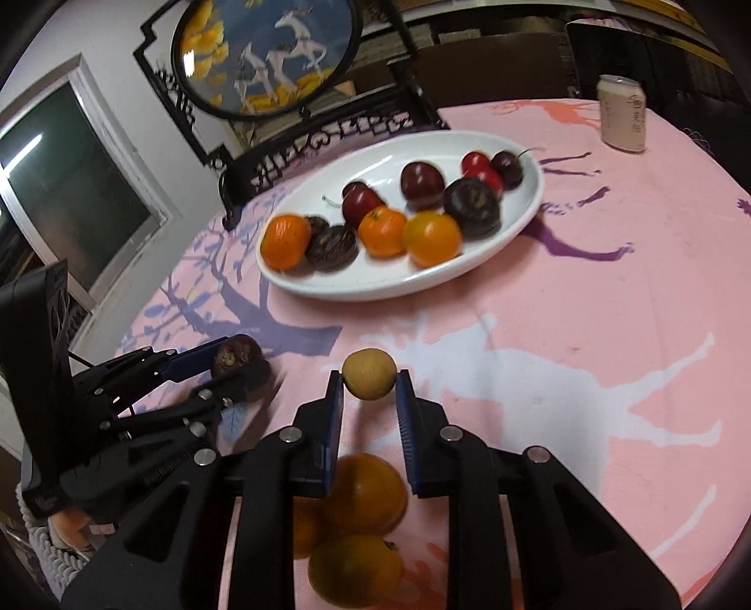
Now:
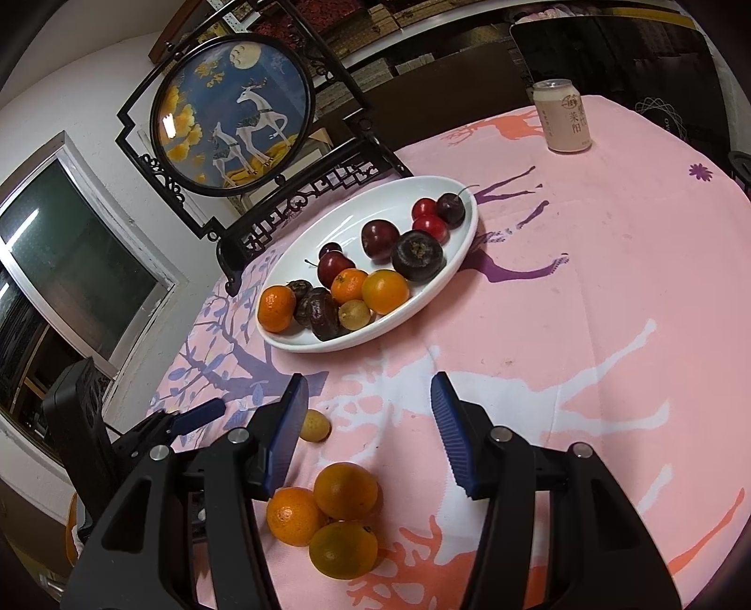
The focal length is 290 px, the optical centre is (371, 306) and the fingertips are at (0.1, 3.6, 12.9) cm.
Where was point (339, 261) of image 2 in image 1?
[371, 198]
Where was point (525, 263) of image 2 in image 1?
[588, 242]
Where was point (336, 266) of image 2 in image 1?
[367, 204]
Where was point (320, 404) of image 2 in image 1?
[328, 367]
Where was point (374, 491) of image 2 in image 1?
[398, 493]
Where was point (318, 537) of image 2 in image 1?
[323, 552]
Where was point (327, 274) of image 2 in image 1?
[355, 211]
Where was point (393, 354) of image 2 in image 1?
[431, 317]
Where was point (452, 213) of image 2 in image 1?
[510, 173]
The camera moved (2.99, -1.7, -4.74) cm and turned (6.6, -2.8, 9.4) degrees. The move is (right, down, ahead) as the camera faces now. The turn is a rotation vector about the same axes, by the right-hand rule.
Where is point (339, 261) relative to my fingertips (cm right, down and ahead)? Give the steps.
Match in image 1: (371, 198)
Lens distortion: small
With the camera's turn undone = (371, 198) rotated by (-6.6, 2.8, -9.4) degrees = (371, 235)
Disparity in x = 371 - 339 = 32 px
Pixels from centre = 371 - 371 = 0 px
Depth = (focal length · move right - pixels from centre · move ahead) / disparity = (290 · 2.99 - 0 · (-4.74)) / 32 = (867.1 - 0) / 32 = 867.1 / 32 = 27.1 cm
Right of the camera = (x - centre x) · depth / focal length = (339 - 371) · 27.1 / 290 = -3.0 cm
Down from the camera = (y - centre y) · depth / focal length = (261 - 306) · 27.1 / 290 = -4.2 cm
From the fingertips = (right, down, depth) - fingertips = (-3.0, -4.2, 27.1) - (0.1, 3.6, 12.9) = (-3.1, -7.8, 14.2) cm
Between the fingers? no
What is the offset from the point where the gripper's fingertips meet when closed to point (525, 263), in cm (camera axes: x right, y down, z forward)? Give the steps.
Match in image 1: (588, 242)
Lens distortion: too large to triangulate
Estimated depth ≈ 19.9 cm
Right of the camera ≈ 11.9 cm
Down from the camera ≈ -3.4 cm
From the fingertips = (right, down, depth) - fingertips = (11.9, -3.4, 19.9) - (0.1, 3.6, 12.9) = (11.8, -7.0, 7.0) cm
Between the fingers? no
